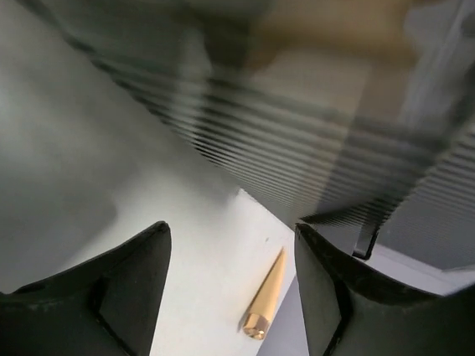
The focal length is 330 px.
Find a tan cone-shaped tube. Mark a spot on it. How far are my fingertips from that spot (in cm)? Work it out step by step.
Where the fingertips would meet: pixel (231, 229), depth: about 14.9 cm
Tan cone-shaped tube: pixel (261, 310), depth: about 46.4 cm
Forward = object depth - fingertip depth = 46.4 - 14.9 = 31.5 cm
Right of the fingertips: about 3.1 cm
Down from the fingertips: about 15.0 cm
Straight-line distance = sqrt(forward^2 + right^2 + down^2) = sqrt(31.5^2 + 3.1^2 + 15.0^2) = 35.0 cm
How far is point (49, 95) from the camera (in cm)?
10.5
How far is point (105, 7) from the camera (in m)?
0.077
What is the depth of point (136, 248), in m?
0.108
